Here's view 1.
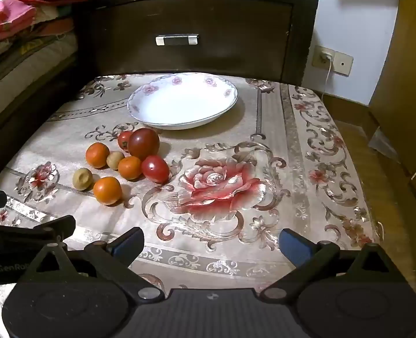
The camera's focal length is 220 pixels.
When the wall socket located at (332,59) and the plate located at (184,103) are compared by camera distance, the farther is the wall socket.
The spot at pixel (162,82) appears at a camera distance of 38.4 cm.
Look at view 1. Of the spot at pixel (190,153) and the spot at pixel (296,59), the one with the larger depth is the spot at pixel (296,59).
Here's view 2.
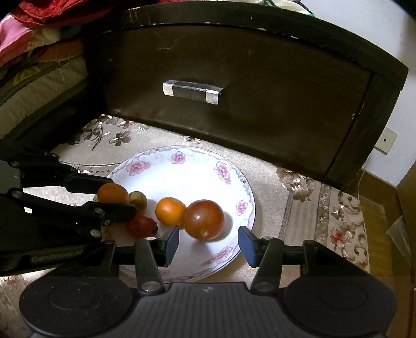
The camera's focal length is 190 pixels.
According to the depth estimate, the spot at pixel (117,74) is 28.8 cm from the camera.
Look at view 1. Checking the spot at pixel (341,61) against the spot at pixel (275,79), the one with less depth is the spot at pixel (275,79).
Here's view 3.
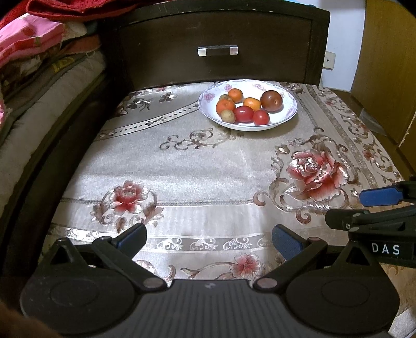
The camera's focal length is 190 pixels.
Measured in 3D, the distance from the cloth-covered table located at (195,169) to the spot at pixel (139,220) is 10.2 cm.
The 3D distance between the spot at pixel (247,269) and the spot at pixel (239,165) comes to 14.2 cm.
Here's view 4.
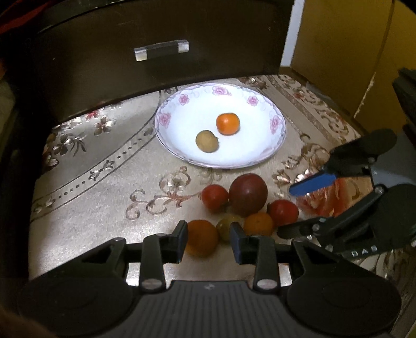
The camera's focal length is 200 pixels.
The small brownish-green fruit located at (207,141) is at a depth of 23.5 cm.
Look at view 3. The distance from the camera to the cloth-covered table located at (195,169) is 26.6 cm.
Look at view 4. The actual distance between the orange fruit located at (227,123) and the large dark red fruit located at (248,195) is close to 11.1 cm.
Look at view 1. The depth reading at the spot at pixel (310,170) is 25.2 cm.
